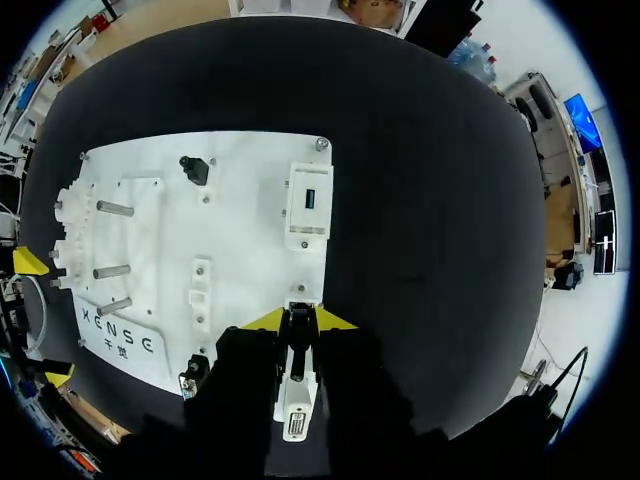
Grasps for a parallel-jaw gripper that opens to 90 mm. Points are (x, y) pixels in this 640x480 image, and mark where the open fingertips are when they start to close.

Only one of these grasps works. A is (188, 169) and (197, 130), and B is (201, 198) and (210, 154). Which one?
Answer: B

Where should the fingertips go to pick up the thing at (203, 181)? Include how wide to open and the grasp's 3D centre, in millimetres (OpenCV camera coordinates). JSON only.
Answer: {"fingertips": [[177, 176], [232, 177]], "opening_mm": 45, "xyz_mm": [-74, -41, 132]}

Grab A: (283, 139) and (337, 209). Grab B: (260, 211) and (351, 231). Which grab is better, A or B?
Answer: B

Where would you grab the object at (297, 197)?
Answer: [[272, 200], [342, 207]]

